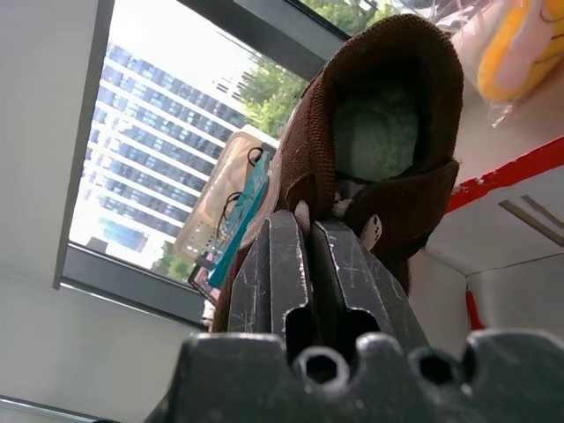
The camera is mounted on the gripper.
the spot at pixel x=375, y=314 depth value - 61 millimeters
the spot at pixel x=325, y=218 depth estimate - 94 millimeters
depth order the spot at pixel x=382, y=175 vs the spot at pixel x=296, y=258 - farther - the spot at pixel x=382, y=175
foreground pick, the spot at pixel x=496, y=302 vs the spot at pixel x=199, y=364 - the spot at pixel x=199, y=364
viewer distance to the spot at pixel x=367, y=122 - 110 millimeters
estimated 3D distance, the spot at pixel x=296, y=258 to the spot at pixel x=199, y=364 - 29 millimeters
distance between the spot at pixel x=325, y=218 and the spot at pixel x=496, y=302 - 216 millimeters
